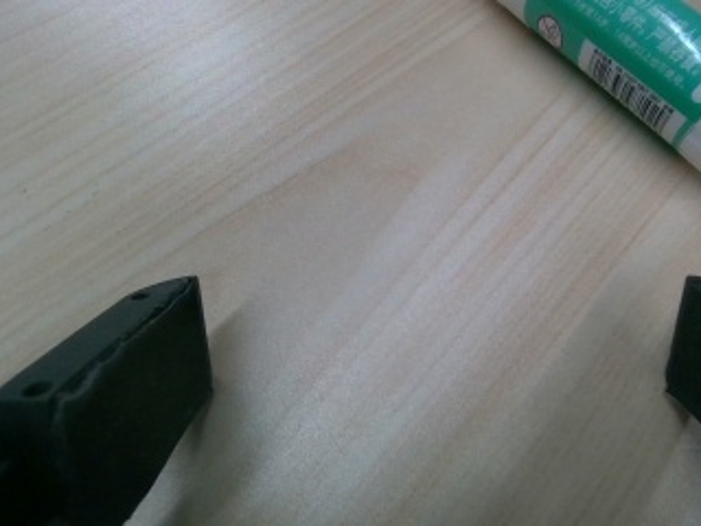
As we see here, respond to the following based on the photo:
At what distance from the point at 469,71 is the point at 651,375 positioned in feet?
0.313

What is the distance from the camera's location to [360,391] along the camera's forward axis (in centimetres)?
9.9

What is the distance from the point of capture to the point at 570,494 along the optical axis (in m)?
0.087

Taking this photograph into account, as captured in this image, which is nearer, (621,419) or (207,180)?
(621,419)

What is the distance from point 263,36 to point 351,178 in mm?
62

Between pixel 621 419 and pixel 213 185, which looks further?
pixel 213 185

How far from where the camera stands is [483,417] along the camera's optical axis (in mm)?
95

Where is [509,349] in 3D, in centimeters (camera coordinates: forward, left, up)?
(10.0, -3.5, -1.9)

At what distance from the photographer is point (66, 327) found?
111 millimetres

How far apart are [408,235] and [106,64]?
0.350 ft

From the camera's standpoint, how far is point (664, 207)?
4.46 inches

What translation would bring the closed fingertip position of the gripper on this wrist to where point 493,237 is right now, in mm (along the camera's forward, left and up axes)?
(0, -16, 14)

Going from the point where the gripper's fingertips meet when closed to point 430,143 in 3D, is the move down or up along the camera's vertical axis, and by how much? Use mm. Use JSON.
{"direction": "up", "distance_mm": 40}

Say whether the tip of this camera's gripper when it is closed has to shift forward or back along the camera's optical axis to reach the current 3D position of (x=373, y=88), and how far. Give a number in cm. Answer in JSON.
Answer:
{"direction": "forward", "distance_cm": 2.4}

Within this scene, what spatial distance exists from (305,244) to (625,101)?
0.090 m

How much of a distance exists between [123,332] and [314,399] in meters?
0.043

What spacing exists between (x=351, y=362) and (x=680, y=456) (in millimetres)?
68

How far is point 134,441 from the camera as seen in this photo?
0.227 ft

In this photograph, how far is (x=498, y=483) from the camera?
0.293ft

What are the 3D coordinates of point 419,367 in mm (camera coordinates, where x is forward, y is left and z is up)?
(100, -15, -22)

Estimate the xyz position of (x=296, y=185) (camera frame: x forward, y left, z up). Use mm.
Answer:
(123, 13, 20)

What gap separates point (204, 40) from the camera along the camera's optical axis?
0.150 m

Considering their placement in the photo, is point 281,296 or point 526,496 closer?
point 526,496

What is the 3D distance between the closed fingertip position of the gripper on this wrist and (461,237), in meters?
0.016

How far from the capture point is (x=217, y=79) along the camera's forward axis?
0.466 ft
